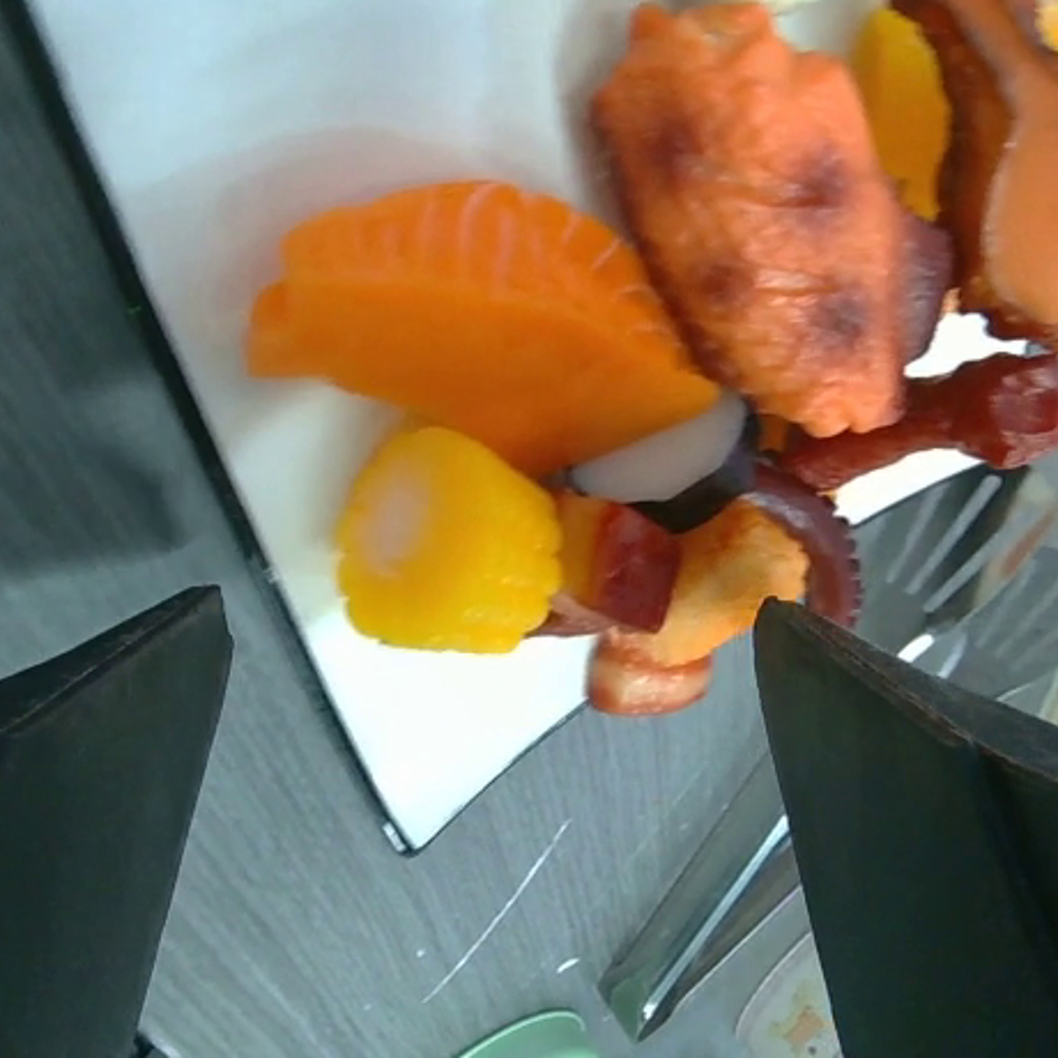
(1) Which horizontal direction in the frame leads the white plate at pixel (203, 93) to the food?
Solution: Right
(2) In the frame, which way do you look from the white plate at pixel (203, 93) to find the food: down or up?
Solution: Down
